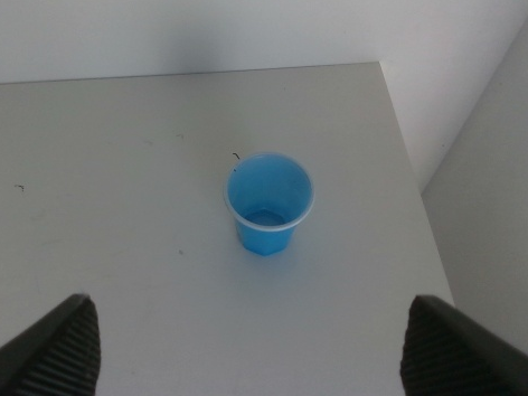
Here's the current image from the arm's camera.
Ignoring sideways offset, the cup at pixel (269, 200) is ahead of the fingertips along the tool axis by 0.334m.
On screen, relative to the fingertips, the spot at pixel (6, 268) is higher.
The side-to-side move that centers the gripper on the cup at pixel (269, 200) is 0.031m to the right.
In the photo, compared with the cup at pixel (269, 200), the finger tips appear lower.
